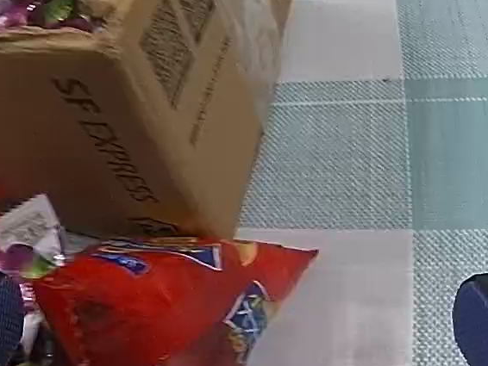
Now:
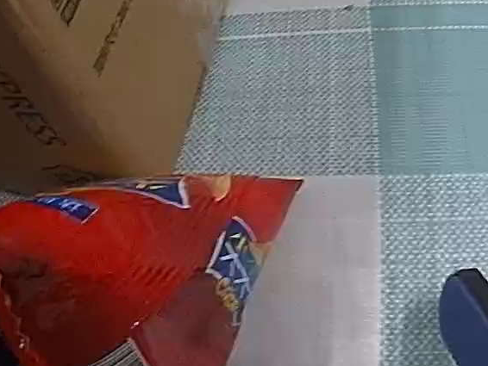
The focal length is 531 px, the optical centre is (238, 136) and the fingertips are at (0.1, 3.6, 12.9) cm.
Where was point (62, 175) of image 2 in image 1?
[146, 225]
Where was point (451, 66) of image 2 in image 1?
[474, 134]
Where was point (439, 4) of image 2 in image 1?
[464, 77]
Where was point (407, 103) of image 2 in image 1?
[436, 167]
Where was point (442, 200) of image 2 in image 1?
[464, 251]
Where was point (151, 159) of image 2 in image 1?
[223, 215]
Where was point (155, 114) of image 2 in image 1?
[226, 176]
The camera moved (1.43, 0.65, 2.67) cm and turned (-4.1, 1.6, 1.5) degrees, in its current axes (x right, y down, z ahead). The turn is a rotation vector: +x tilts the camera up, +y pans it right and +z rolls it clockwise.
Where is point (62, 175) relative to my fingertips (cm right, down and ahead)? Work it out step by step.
In image 1: (146, 225)
Lens distortion: small
Without the rotation = (146, 225) rotated by (4.1, -1.6, -1.5) degrees = (133, 189)
Shift in x = 133 - 62 = 71 px
Pixels from centre = 133 - 238 = -105 px
Depth = (focal length * move right - pixels from centre * move ahead) / shift = (531 * 1.43 - (-105) * 2.67) / 71 = (759.33 - (-280.35)) / 71 = 1039.68 / 71 = 14.6 cm
Right of the camera ≈ -5.0 cm
Down from the camera ≈ 1.1 cm
From the fingertips = (right, down, depth) - fingertips = (-5.0, 1.1, 14.6) - (0.1, 3.6, 12.9) = (-5.1, -2.5, 1.7) cm
Is that point where the fingertips would close? no
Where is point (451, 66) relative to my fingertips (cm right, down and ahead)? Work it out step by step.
In image 1: (474, 134)
Lens distortion: too large to triangulate
Depth by eye ≈ 16.3 cm
Right of the camera ≈ 7.0 cm
Down from the camera ≈ -2.3 cm
From the fingertips = (right, down, depth) - fingertips = (7.0, -2.3, 16.3) - (0.1, 3.6, 12.9) = (6.9, -5.9, 3.4) cm
Is that point where the fingertips would close? no
